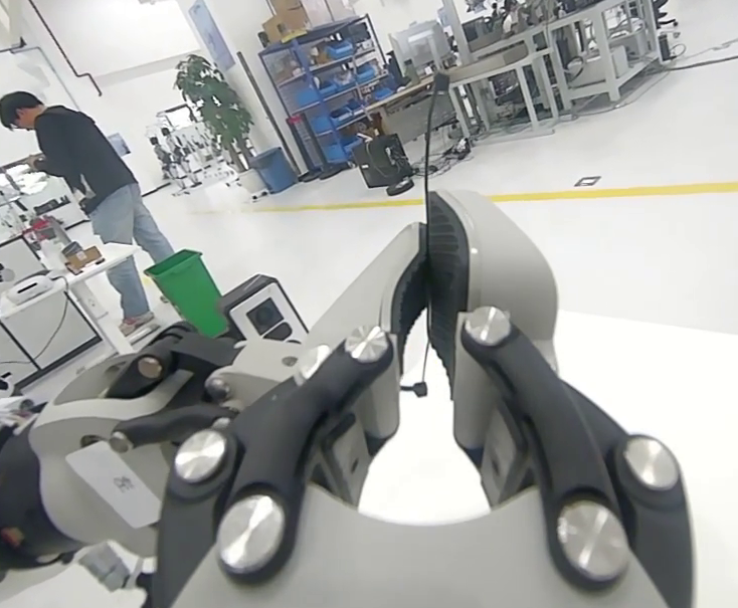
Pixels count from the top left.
depth of the surface at 80,330
Round it. Say it as you would aloud.
Answer: Ten feet
How far away does the surface at 561,68 sit from the point where this was shot? Round it. Say it as you would aloud.
Answer: Eleven feet
Range to the surface at 328,300? Round it. Say it as you would aloud.
Answer: Eight feet
the depth at the surface at 176,40? Round it. Say it as you would aloud.
Answer: Nineteen feet
How far into the scene is the surface at 158,40, counting from the camera? Round it. Say it as you would aloud.
Answer: Nineteen feet
So how far away from us is the surface at 25,366 in this picture? Round it. Say it as you would aloud.
Answer: Ten feet
What distance separates the surface at 561,68 from the surface at 158,40? Round it. Say it as you would aloud.
Answer: Seventeen feet
